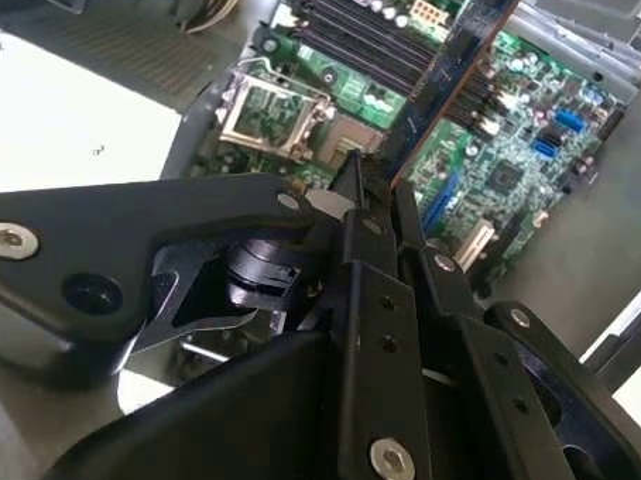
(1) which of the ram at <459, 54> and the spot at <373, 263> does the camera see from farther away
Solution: the ram at <459, 54>
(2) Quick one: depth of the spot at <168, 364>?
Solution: 316 mm
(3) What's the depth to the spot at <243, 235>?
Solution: 104 mm
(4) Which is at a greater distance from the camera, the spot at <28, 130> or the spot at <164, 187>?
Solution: the spot at <28, 130>
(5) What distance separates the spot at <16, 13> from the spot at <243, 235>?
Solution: 204 mm
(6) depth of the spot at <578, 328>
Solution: 333 mm
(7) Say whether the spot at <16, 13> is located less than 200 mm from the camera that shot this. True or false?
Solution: false
